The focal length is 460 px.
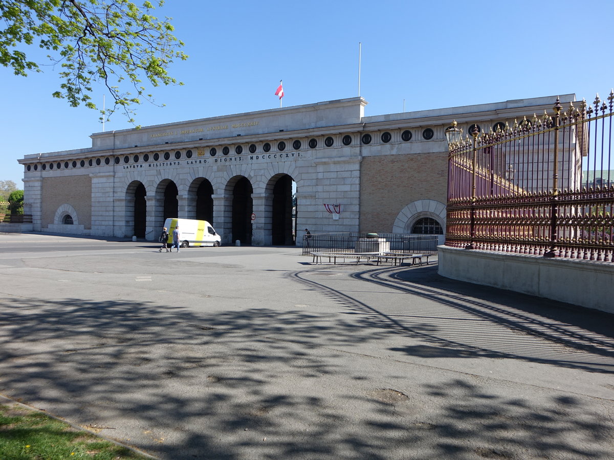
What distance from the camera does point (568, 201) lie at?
8.87m

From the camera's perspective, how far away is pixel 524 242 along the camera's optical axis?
10109 millimetres

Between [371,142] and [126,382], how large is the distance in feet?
92.0

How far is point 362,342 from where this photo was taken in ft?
20.0

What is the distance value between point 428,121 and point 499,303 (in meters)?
21.3

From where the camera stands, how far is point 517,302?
9.00 metres

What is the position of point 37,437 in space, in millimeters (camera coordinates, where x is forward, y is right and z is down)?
(3217, -1870, 1438)

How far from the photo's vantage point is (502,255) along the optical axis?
10664 mm

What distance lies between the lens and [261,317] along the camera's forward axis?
7570 millimetres

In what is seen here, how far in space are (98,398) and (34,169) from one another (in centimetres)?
5303

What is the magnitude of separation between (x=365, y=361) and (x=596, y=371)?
2.46 meters

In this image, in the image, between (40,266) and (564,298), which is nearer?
(564,298)

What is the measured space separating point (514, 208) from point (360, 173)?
2114 centimetres

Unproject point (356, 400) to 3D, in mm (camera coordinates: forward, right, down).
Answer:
(4098, 436, 1511)

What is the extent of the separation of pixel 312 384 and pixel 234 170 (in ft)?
111

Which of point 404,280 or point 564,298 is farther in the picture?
point 404,280

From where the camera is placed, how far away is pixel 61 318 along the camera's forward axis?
7332 mm

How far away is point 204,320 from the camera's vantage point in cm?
735

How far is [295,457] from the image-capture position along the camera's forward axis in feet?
10.3

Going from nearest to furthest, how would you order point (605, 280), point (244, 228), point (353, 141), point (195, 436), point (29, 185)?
point (195, 436) → point (605, 280) → point (353, 141) → point (244, 228) → point (29, 185)

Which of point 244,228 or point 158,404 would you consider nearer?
point 158,404

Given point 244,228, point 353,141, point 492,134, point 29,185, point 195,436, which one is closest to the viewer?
point 195,436

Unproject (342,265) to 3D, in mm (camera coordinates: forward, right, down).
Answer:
(18609, 1405, 1405)
